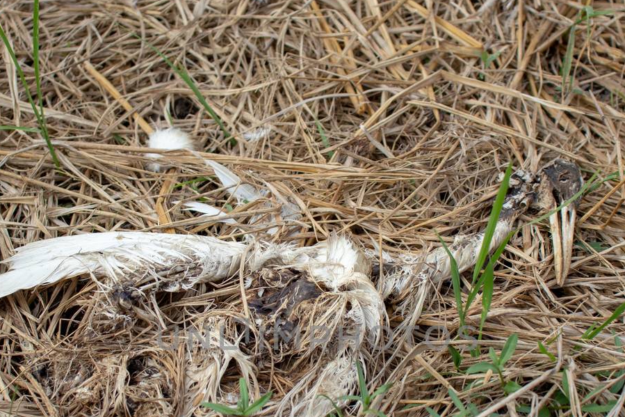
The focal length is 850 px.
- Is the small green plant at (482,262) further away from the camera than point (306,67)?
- no
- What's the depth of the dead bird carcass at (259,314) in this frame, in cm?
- I'd estimate 65.1 cm.
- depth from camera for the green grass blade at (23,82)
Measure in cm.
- Depth: 72.2 cm.
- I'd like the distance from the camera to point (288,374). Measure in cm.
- 64.3 cm or so.
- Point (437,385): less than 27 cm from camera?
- no
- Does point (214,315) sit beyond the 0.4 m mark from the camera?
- yes
